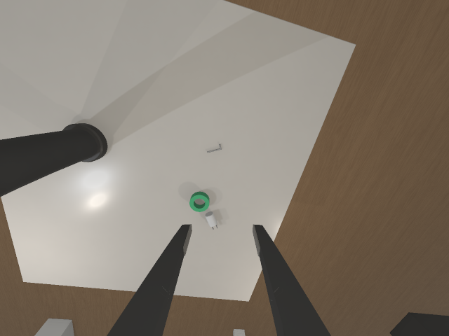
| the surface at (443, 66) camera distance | 969 millimetres. |
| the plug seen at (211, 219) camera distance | 449 millimetres. |
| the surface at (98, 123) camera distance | 367 millimetres. |
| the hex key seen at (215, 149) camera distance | 400 millimetres. |
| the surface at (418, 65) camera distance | 958 millimetres. |
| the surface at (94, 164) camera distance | 399 millimetres. |
